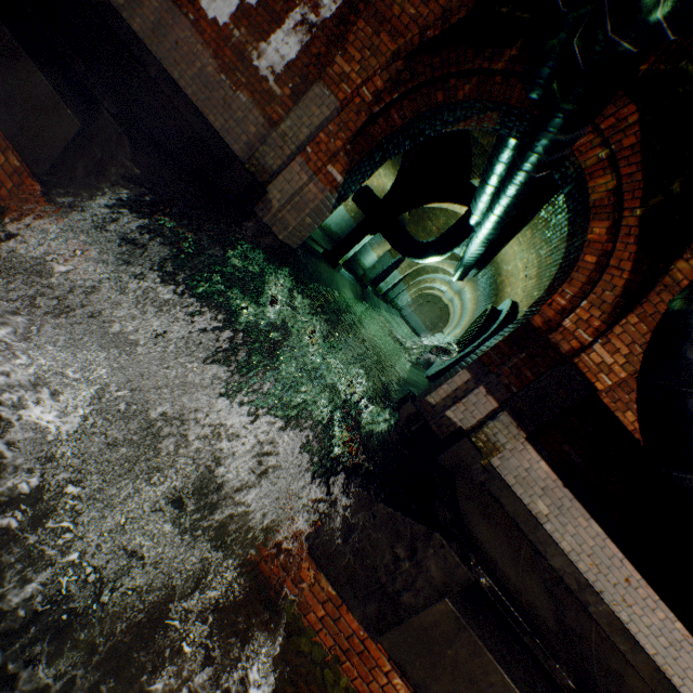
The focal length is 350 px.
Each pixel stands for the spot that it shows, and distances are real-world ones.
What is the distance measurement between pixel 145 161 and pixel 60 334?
6.11 ft

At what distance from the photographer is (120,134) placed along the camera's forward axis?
9.95 feet

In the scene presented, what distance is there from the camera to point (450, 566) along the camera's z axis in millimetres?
2604

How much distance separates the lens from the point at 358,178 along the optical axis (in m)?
5.35

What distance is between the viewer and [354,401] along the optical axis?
4.39m

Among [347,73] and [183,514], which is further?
[347,73]

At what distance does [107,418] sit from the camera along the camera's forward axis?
3.57m

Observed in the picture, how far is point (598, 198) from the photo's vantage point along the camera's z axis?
432cm

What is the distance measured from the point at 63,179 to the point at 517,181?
5762mm

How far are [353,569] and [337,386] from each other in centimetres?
231

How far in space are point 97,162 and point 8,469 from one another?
3508 millimetres

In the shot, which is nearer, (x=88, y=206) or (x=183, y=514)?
(x=88, y=206)

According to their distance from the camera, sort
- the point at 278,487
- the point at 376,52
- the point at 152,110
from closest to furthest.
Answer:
the point at 278,487, the point at 376,52, the point at 152,110

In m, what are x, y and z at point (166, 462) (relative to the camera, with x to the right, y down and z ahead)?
(-1.79, 1.16, 3.44)

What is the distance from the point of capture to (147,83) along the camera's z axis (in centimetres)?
520

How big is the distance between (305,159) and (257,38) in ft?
6.69

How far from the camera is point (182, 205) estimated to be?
363cm

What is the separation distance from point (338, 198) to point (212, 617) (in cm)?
544

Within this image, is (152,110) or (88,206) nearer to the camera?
(88,206)

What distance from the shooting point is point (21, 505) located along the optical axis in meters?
3.89

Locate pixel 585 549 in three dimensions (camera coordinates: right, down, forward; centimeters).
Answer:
(313, 266, 454)

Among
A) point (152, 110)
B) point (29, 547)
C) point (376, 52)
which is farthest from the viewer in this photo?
point (152, 110)

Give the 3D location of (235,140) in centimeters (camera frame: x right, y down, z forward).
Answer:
(-170, -316, 530)
